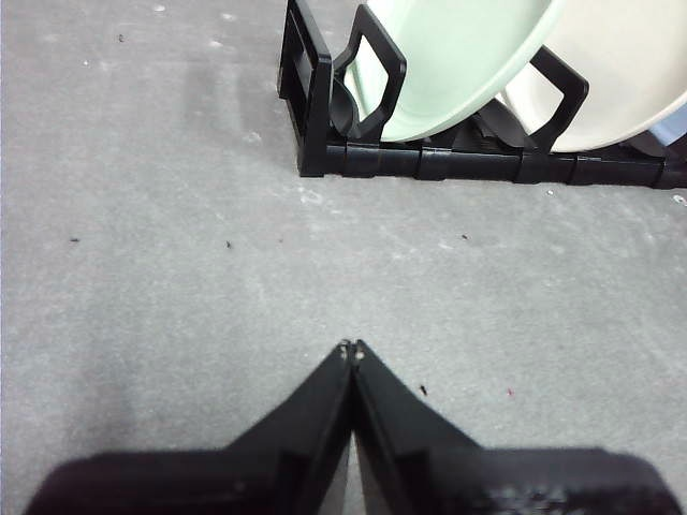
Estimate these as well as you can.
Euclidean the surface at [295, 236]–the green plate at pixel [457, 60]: 0.159 meters
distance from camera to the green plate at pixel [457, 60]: 0.318 meters
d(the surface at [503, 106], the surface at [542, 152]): 0.063 meters
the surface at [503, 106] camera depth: 0.402 meters
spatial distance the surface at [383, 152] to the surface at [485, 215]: 0.082 meters
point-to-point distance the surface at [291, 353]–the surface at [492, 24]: 0.233 meters
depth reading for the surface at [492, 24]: 0.301 meters
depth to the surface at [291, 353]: 0.223 meters
